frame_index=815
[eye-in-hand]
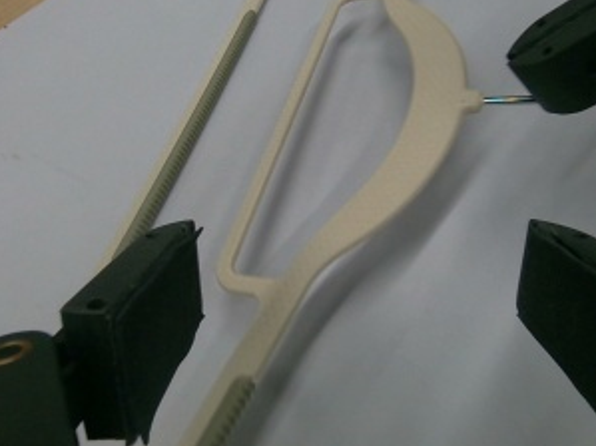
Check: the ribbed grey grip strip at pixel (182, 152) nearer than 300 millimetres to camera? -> Yes.
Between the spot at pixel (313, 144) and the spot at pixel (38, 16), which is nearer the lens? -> Weighing the spot at pixel (38, 16) against the spot at pixel (313, 144) for camera distance, the nearer is the spot at pixel (313, 144).
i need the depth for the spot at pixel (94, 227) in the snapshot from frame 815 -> The depth of the spot at pixel (94, 227) in the snapshot from frame 815 is 181 millimetres.
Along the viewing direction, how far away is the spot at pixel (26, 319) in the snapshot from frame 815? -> Along the camera's viewing axis, the spot at pixel (26, 319) in the snapshot from frame 815 is 164 millimetres out.
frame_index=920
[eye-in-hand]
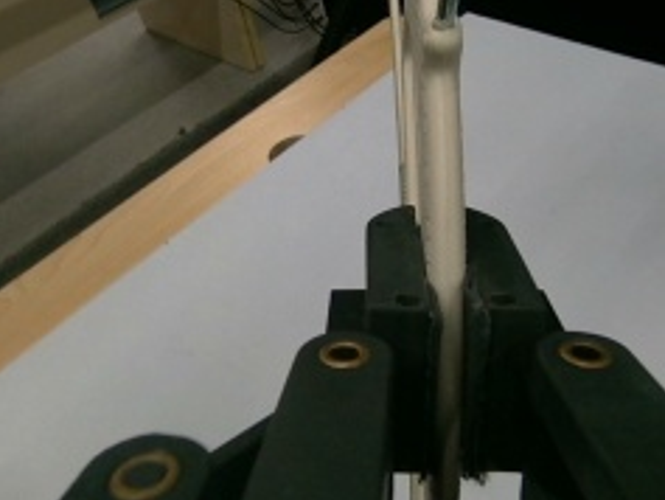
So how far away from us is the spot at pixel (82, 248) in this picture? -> The camera's distance to the spot at pixel (82, 248) comes out to 510 millimetres.
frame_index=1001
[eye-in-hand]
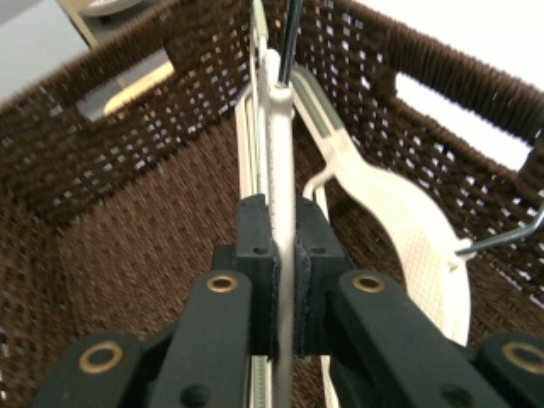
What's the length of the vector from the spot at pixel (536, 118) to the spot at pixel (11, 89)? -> Going straight from the spot at pixel (536, 118) to the spot at pixel (11, 89) covers 1427 millimetres.
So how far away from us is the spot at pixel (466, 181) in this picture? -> Looking through the camera, the spot at pixel (466, 181) is about 216 millimetres away.
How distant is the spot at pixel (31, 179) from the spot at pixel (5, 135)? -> distance from the spot at pixel (5, 135) to the spot at pixel (31, 179) is roughly 42 millimetres
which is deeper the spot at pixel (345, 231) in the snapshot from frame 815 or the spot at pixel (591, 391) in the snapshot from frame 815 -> Of the pair the spot at pixel (345, 231) in the snapshot from frame 815 and the spot at pixel (591, 391) in the snapshot from frame 815, the one farther out is the spot at pixel (345, 231) in the snapshot from frame 815.
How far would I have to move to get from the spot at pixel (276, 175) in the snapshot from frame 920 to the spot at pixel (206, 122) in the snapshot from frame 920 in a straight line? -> The real-world distance between the spot at pixel (276, 175) in the snapshot from frame 920 and the spot at pixel (206, 122) in the snapshot from frame 920 is approximately 1224 millimetres.
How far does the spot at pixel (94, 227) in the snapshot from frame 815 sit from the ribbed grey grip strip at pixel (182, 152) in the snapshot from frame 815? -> Between the ribbed grey grip strip at pixel (182, 152) in the snapshot from frame 815 and the spot at pixel (94, 227) in the snapshot from frame 815, the distance is 48 millimetres.
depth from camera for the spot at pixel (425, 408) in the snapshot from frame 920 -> The distance from the camera to the spot at pixel (425, 408) in the snapshot from frame 920 is 81 millimetres.
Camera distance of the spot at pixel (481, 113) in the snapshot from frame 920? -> From the lens, the spot at pixel (481, 113) in the snapshot from frame 920 is about 506 millimetres away.
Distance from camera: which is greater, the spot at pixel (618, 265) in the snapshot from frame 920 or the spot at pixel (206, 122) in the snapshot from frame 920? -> Of the spot at pixel (618, 265) in the snapshot from frame 920 and the spot at pixel (206, 122) in the snapshot from frame 920, the camera is farther from the spot at pixel (206, 122) in the snapshot from frame 920.
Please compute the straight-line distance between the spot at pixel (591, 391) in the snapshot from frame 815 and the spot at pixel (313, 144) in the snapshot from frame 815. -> The distance from the spot at pixel (591, 391) in the snapshot from frame 815 to the spot at pixel (313, 144) in the snapshot from frame 815 is 137 millimetres.
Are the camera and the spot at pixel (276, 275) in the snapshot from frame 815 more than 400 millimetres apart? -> No.
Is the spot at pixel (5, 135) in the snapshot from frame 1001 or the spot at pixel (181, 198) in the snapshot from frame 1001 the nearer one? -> Comparing the spot at pixel (5, 135) in the snapshot from frame 1001 with the spot at pixel (181, 198) in the snapshot from frame 1001, the nearer to the camera is the spot at pixel (5, 135) in the snapshot from frame 1001.
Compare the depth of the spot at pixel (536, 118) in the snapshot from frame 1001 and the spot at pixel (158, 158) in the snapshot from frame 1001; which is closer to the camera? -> Comparing the spot at pixel (536, 118) in the snapshot from frame 1001 and the spot at pixel (158, 158) in the snapshot from frame 1001, the smaller distance from the camera belongs to the spot at pixel (536, 118) in the snapshot from frame 1001.
